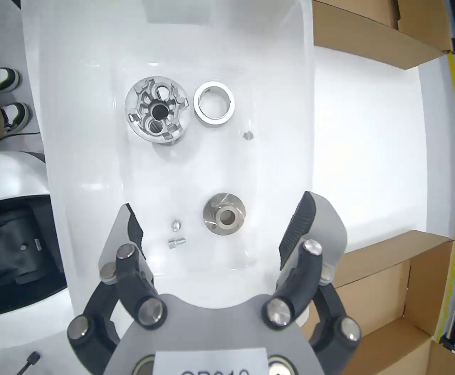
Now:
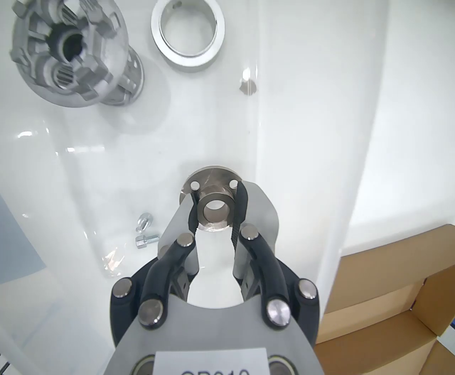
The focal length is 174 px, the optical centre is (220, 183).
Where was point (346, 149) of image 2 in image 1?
[315, 174]
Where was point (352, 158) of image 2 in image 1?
[321, 181]
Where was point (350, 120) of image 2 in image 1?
[315, 156]
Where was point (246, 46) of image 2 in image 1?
[246, 113]
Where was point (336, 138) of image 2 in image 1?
[307, 167]
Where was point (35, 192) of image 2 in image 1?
[95, 203]
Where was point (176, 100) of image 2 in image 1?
[204, 143]
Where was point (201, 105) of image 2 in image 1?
[219, 146]
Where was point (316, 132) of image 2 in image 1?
[293, 164]
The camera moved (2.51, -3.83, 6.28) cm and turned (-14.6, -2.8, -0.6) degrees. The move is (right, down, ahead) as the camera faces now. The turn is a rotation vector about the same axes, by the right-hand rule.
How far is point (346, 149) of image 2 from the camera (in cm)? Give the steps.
Same point in image 1: (315, 174)
Lens distortion: too large to triangulate
Depth by eye ≈ 16.9 cm
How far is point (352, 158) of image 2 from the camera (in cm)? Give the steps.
Same point in image 1: (321, 181)
Lens distortion: too large to triangulate
Depth by eye ≈ 17.3 cm
